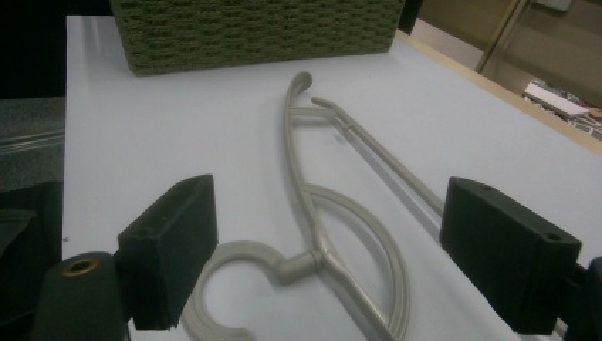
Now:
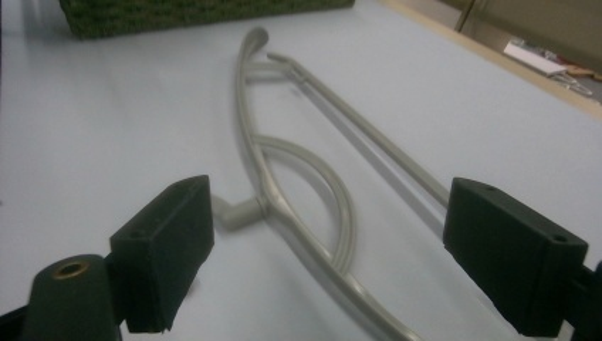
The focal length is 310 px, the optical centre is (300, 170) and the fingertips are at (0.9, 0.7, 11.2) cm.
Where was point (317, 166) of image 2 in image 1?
[366, 220]
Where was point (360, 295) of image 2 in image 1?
out of view
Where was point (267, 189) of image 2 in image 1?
[319, 241]
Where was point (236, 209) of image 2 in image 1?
[290, 262]
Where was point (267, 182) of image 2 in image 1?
[317, 233]
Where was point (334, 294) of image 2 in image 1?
out of view
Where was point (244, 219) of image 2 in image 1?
[299, 273]
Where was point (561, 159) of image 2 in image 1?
out of view
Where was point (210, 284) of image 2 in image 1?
[266, 339]
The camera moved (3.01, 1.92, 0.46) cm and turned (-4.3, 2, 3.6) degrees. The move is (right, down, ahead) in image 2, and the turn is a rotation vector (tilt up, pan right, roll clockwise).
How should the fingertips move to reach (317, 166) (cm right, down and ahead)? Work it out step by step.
In image 1: (366, 220)
Lens distortion: small
With the camera's turn undone = (366, 220) rotated by (4.3, -2, -3.6) degrees = (356, 192)
Disparity in x = 356 − 317 = 39 px
Pixels from centre = 356 − 300 = 56 px
Depth = (focal length × move right − pixels from centre × move ahead) ÷ disparity = (310 × 3.01 − 56 × 0.46) ÷ 39 = (933.1 − 25.76) ÷ 39 = 907.34 ÷ 39 = 23.3 cm
Right of the camera = (x − centre x) × depth ÷ focal length = (317 − 300) × 23.3 ÷ 310 = 1.3 cm
Down from the camera = (y − centre y) × depth ÷ focal length = (166 − 170) × 23.3 ÷ 310 = -0.3 cm
From the fingertips = (right, down, depth) − fingertips = (1.3, -0.3, 23.3) − (0.9, 0.7, 11.2) = (0.4, -1.0, 12.1) cm
Would closing now pinch that exact spot? no
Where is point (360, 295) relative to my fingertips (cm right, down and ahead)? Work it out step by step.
In image 1: out of view, so can't triangulate
Estimated depth ≈ 16.4 cm
Right of the camera = (x − centre x) × depth ÷ focal length = (360 − 300) × 16.4 ÷ 310 = 3.2 cm
Down from the camera = (y − centre y) × depth ÷ focal length = (295 − 170) × 16.4 ÷ 310 = 6.6 cm
From the fingertips = (right, down, depth) − fingertips = (3.2, 6.6, 16.4) − (0.9, 0.7, 11.2) = (2.3, 5.9, 5.2) cm
Would closing now pinch that exact spot? no
